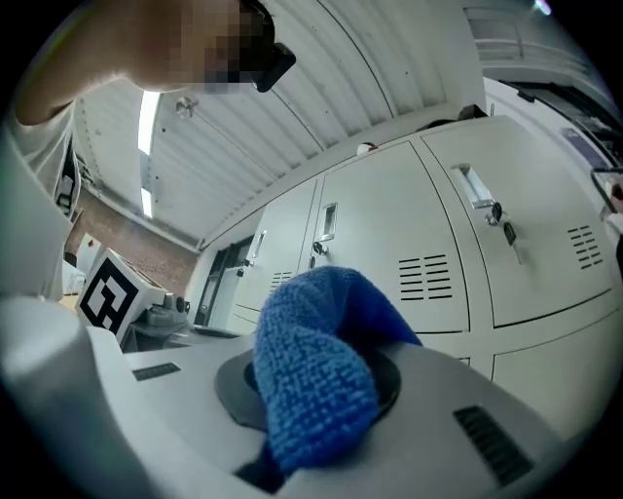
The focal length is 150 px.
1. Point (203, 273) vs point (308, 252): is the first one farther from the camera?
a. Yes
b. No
a
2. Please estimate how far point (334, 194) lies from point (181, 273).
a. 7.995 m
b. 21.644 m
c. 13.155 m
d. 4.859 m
d
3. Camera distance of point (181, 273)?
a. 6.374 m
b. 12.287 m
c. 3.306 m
c
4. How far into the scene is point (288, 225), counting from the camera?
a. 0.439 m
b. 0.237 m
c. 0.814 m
a
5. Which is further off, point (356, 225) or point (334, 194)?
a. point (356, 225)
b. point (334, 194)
b
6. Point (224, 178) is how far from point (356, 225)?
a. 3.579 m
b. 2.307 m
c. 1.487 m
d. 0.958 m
b
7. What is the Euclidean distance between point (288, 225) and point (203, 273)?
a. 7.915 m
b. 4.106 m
b
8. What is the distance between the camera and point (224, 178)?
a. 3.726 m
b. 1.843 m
b
